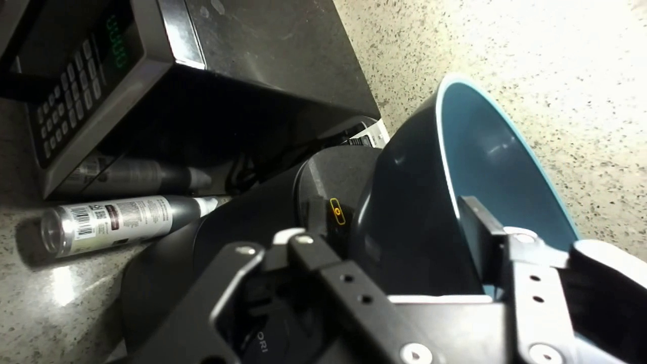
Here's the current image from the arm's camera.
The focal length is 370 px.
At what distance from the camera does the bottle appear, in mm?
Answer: About 409 mm.
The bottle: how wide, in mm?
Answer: About 49 mm.
